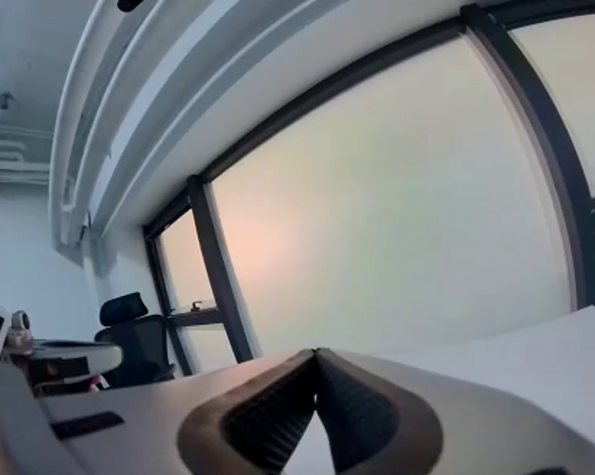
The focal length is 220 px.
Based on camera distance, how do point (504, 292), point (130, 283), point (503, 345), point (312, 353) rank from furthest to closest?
point (130, 283) → point (504, 292) → point (503, 345) → point (312, 353)

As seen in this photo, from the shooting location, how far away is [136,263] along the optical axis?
1867 millimetres

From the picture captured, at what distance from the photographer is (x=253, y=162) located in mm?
1267

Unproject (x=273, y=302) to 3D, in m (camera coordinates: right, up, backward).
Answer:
(-0.140, -0.376, -1.237)

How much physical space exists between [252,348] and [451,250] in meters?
1.296

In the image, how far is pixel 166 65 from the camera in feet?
2.591

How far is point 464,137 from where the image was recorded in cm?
68.7

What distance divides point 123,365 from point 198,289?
2.521 ft

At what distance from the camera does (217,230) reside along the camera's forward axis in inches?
57.13

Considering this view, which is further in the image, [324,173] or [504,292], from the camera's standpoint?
[324,173]

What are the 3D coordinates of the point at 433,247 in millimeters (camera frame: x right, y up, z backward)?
(544, -38, -781)

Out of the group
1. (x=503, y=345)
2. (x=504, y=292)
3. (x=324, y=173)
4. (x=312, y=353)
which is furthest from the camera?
(x=324, y=173)

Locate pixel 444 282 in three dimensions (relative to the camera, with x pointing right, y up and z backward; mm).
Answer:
(587, -179, -761)

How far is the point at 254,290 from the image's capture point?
1313 millimetres

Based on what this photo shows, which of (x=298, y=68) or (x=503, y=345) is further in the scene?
(x=298, y=68)

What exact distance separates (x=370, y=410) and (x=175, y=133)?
1.416m

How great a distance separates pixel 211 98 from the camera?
3.027ft

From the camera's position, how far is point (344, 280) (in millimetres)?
997

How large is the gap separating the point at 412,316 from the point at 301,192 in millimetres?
787

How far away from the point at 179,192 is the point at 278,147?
0.960m

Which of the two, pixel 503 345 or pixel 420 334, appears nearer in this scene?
pixel 503 345

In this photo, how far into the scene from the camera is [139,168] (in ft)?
4.421

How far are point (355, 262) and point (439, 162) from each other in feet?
1.819
